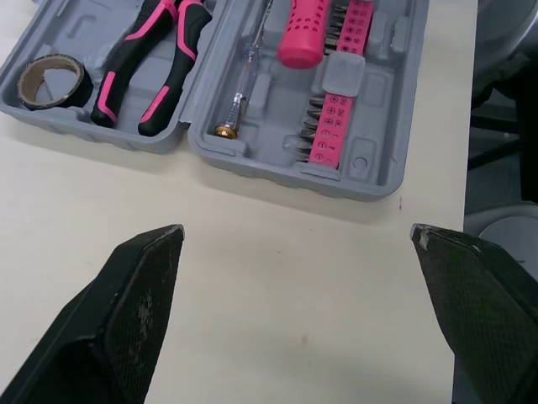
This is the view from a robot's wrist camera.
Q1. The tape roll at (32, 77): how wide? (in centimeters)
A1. Roughly 4.2 cm.

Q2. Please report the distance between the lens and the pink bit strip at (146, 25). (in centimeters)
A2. That's 20.7 cm.

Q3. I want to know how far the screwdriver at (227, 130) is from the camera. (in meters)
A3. It's roughly 0.186 m from the lens.

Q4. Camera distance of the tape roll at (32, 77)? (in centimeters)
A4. The tape roll at (32, 77) sits about 20.4 cm away.

